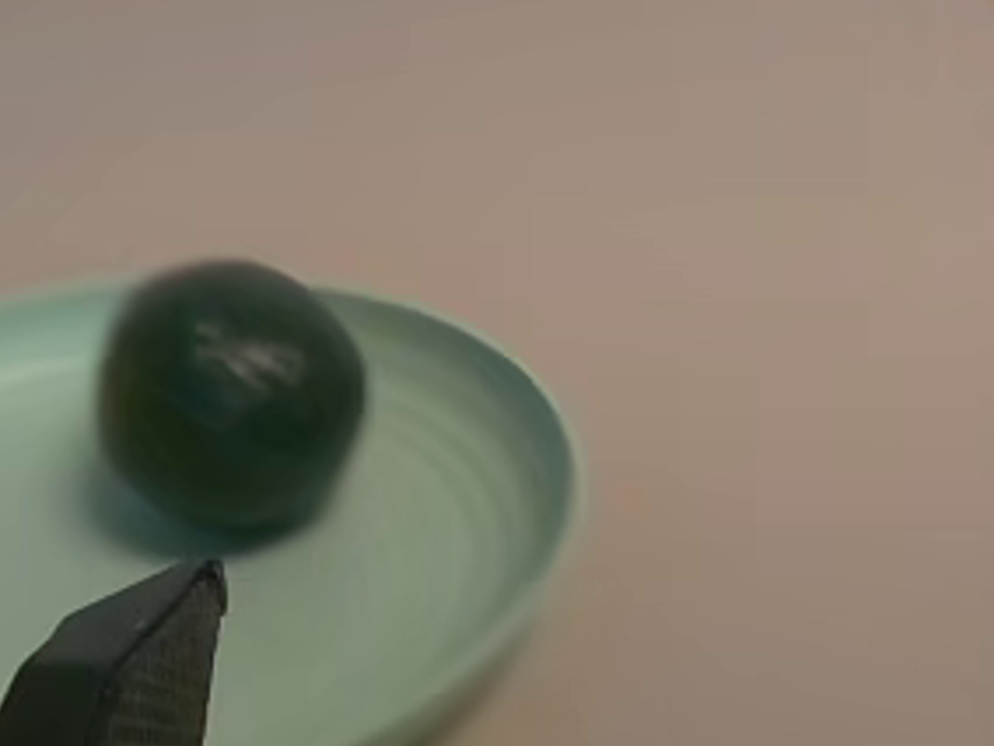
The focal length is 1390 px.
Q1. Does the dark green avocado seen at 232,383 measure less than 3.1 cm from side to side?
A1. No

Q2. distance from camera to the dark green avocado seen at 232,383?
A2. 26.1 cm

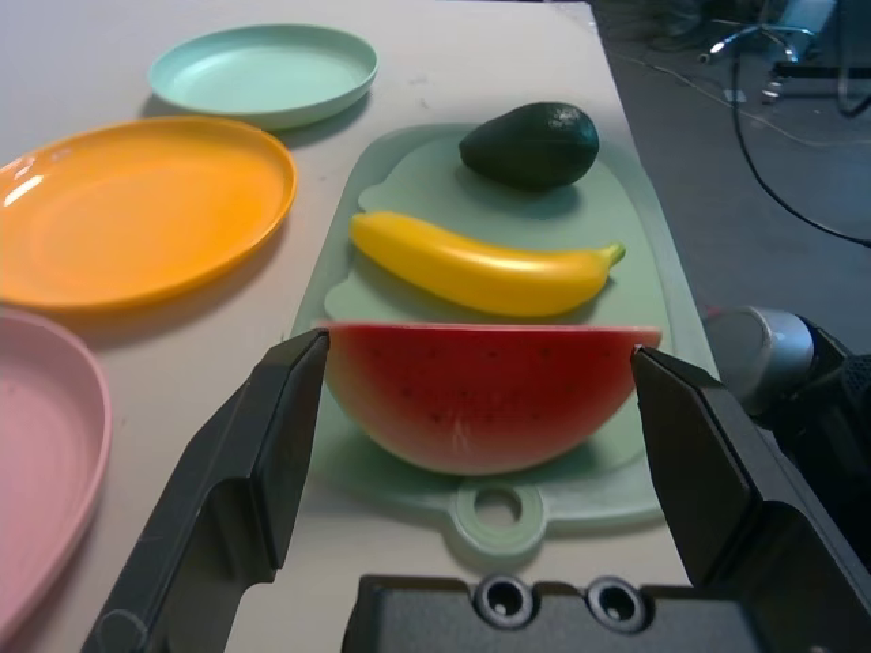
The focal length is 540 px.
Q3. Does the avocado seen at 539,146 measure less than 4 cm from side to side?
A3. No

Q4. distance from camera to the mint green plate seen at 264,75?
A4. 50.1 cm

